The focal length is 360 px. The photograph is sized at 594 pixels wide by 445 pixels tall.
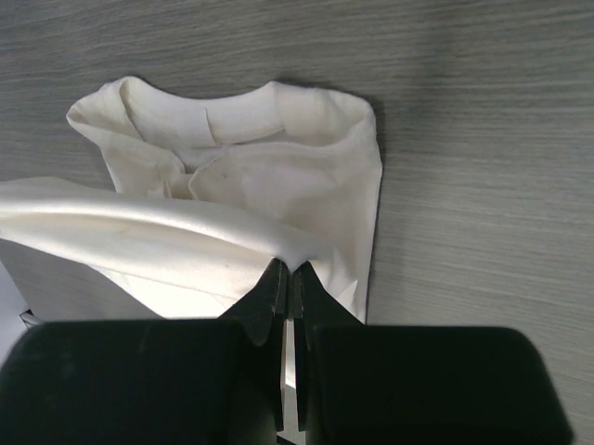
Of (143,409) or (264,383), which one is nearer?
(143,409)

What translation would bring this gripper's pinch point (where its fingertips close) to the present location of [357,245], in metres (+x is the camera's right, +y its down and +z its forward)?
(0.041, -0.003, 0.087)

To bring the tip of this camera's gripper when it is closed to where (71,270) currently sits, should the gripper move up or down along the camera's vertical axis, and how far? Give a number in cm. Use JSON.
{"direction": "down", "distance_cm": 5.0}

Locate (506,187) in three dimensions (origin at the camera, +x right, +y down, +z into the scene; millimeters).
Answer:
(107, -18, 186)

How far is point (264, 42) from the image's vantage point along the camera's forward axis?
210 mm

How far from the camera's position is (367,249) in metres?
0.238

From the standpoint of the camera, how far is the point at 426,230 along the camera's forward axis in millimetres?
219

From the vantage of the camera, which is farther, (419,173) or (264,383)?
(419,173)

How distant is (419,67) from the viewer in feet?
0.586

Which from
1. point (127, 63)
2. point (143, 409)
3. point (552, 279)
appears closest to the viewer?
point (143, 409)

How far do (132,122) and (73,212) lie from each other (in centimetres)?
10.1

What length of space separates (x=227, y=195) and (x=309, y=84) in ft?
0.317

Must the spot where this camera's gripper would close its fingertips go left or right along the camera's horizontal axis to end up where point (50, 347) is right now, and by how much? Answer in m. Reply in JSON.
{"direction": "left", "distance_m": 0.020}

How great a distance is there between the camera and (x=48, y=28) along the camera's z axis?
290mm

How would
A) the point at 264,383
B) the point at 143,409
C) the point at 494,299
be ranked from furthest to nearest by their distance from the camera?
the point at 494,299, the point at 264,383, the point at 143,409

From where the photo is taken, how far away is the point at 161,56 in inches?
9.86

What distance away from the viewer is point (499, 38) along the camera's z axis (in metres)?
0.158

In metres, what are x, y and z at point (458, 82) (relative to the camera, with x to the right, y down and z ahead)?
(0.077, -0.068, 0.174)

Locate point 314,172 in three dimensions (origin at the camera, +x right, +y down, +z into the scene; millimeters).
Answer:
(10, -30, 221)

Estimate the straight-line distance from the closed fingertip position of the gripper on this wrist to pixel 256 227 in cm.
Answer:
2.2

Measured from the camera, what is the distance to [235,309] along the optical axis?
9.0 cm

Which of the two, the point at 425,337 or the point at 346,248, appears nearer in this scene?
the point at 425,337

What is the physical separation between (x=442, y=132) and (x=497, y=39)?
0.153ft

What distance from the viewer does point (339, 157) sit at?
8.30 inches

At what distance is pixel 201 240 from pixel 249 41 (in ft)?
0.408

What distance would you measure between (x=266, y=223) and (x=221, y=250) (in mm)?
27

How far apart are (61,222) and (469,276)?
25.5cm
